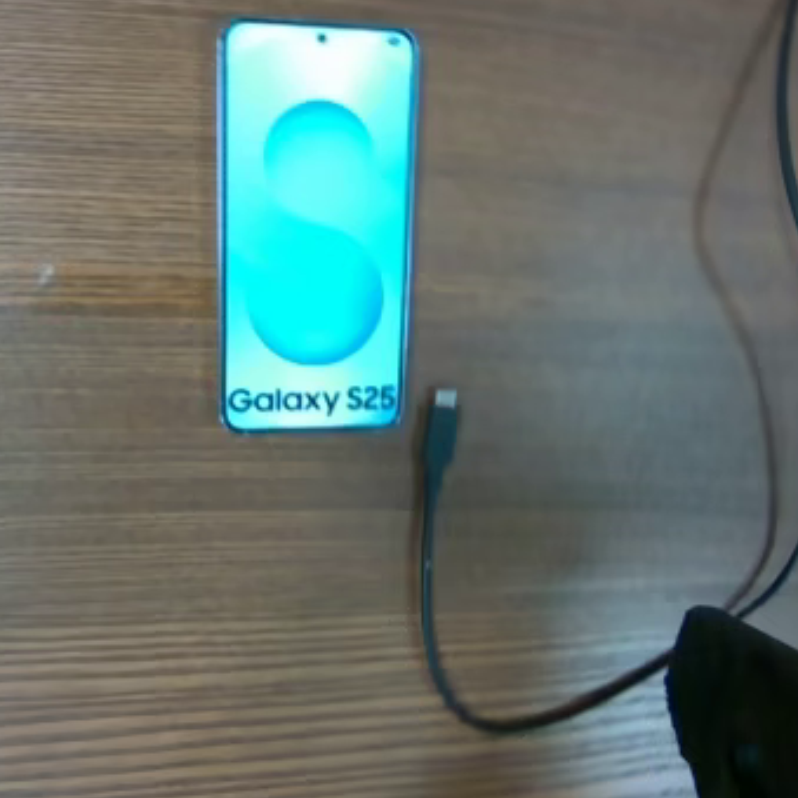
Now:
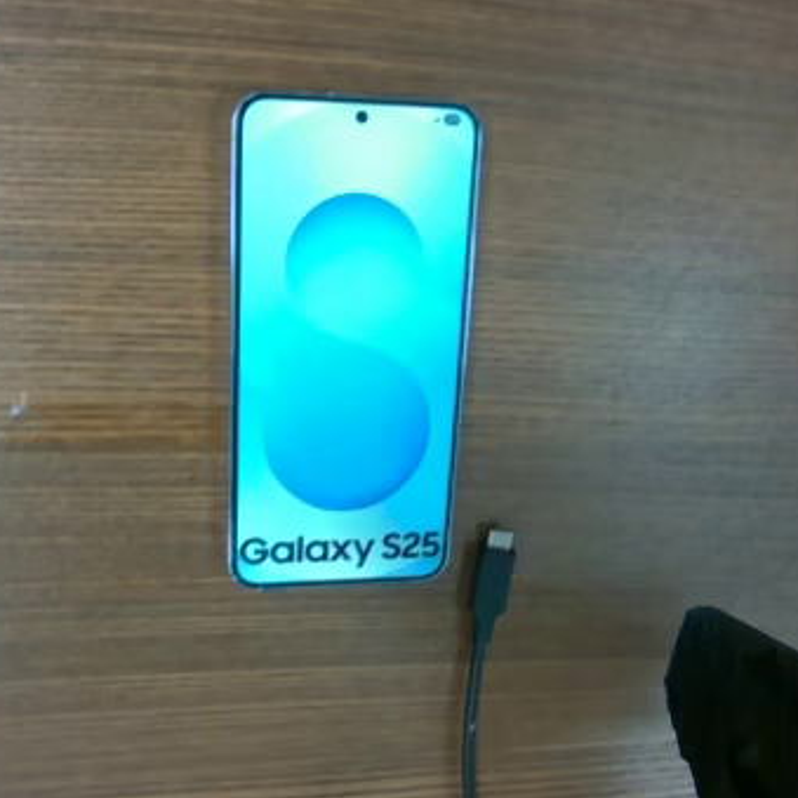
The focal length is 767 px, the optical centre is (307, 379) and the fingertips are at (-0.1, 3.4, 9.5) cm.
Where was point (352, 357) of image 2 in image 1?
[318, 237]
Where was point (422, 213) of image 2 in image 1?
[373, 118]
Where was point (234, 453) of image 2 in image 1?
[223, 318]
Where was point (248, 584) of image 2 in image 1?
[235, 430]
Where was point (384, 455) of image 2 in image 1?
[347, 319]
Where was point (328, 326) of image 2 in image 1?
[298, 211]
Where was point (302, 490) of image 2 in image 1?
[280, 348]
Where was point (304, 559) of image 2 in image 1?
[282, 408]
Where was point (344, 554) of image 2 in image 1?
[315, 404]
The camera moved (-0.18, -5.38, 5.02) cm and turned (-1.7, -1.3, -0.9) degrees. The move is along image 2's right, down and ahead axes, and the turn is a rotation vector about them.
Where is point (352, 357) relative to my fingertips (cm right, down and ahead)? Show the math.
In image 1: (318, 237)
Lens distortion: small
Corrected for the turn = (318, 237) rotated by (1.7, 1.3, 0.9) degrees = (338, 214)
Disparity in y = 214 - 357 = -143 px
Pixels from centre = 214 - 379 = -165 px
Depth = (focal length * move down - pixels from centre * move ahead) / disparity = (767 * (-5.38) - (-165) * 5.02) / (-143) = (-4126.46 - (-828.3)) / (-143) = -3298.16 / (-143) = 23.1 cm
Right of the camera = (x - centre x) * depth / focal length = (352 - 307) * 23.1 / 767 = 1.4 cm
Down from the camera = (y - centre y) * depth / focal length = (357 - 379) * 23.1 / 767 = -0.7 cm
Offset = (right, down, depth) - fingertips = (1.4, -0.7, 23.1) - (-0.1, 3.4, 9.5) = (1.5, -4.1, 13.6) cm
Is that point where the fingertips would close? no
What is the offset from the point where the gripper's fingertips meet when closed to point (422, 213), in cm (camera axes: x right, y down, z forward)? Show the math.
In image 1: (373, 118)
Lens distortion: small
Corrected for the turn = (373, 118) rotated by (1.7, 1.3, 0.9) degrees = (396, 93)
Disparity in y = 93 - 213 = -120 px
Pixels from centre = 93 - 379 = -286 px
Depth = (focal length * move down - pixels from centre * move ahead) / disparity = (767 * (-5.38) - (-286) * 5.02) / (-120) = (-4126.46 - (-1435.72)) / (-120) = -2690.74 / (-120) = 22.4 cm
Right of the camera = (x - centre x) * depth / focal length = (422 - 307) * 22.4 / 767 = 3.4 cm
Down from the camera = (y - centre y) * depth / focal length = (213 - 379) * 22.4 / 767 = -4.8 cm
Offset = (right, down, depth) - fingertips = (3.4, -4.8, 22.4) - (-0.1, 3.4, 9.5) = (3.5, -8.2, 12.9) cm
Is that point where the fingertips would close? no
